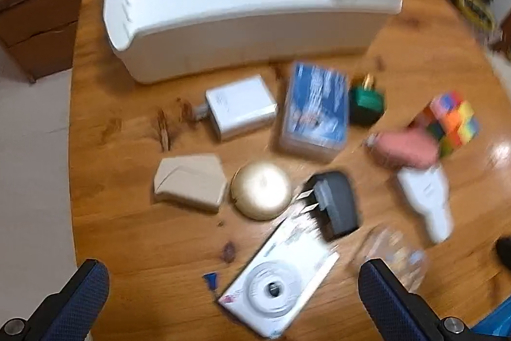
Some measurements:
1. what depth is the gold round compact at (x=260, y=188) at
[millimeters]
245 millimeters
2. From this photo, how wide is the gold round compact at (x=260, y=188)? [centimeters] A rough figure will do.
5 centimeters
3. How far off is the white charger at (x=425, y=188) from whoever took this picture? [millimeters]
246 millimeters
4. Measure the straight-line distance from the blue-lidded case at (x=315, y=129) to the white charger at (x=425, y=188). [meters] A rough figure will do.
0.13 meters
